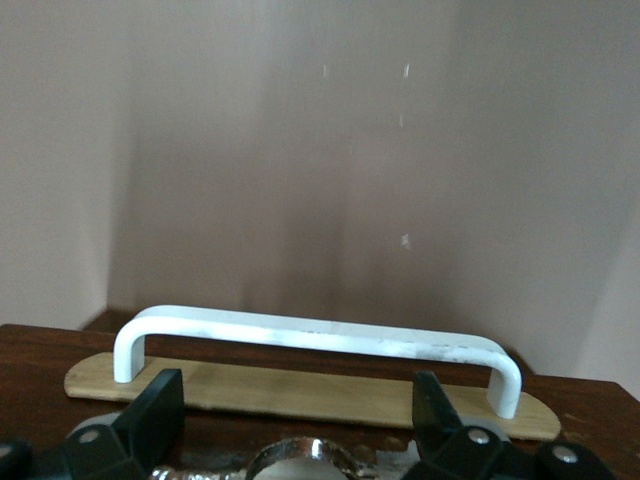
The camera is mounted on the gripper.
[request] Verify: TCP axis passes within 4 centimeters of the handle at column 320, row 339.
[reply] yes
